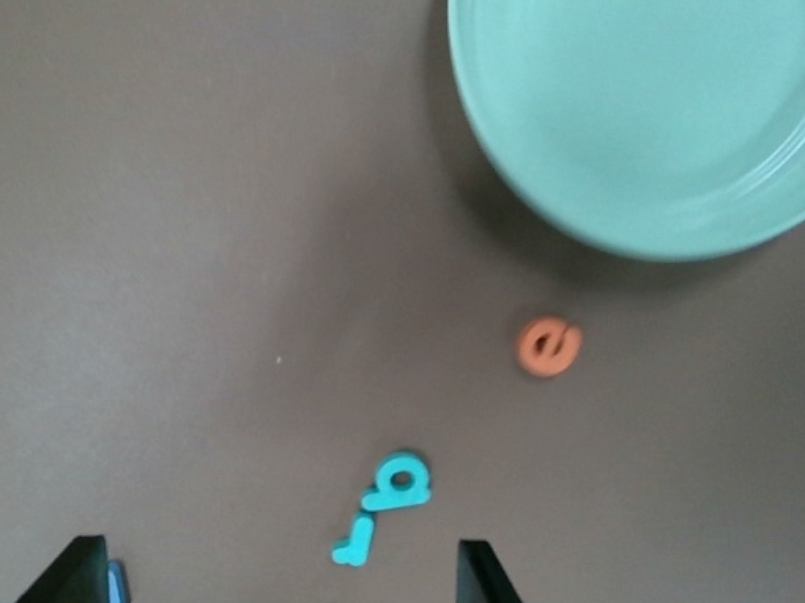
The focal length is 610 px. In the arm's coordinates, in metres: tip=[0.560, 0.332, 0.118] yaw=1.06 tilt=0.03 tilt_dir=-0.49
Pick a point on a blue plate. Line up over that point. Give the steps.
Blue plate: at (645, 90)
Spot straight below the gripper: (302, 423)
Gap right in the picture ~ 0.150 m
Gap up in the picture ~ 0.148 m
Picture right, in the arm's axes = (cos(yaw), sin(yaw)) = (cos(1.06), sin(1.06)) = (0.489, 0.872)
Picture up, in the arm's axes = (-sin(yaw), cos(yaw)) = (-0.872, 0.489)
Move = gap right * picture right + gap up * picture up = 0.150 * (0.489, 0.872) + 0.148 * (-0.872, 0.489) = (-0.056, 0.203) m
Goal = tip + move = (0.560, 0.332) + (-0.056, 0.203) = (0.504, 0.535) m
Distance to move = sqrt((-0.056)**2 + 0.203**2) = 0.211 m
Lined up to begin with (within 0.02 m)? 0.211 >= 0.02, so no
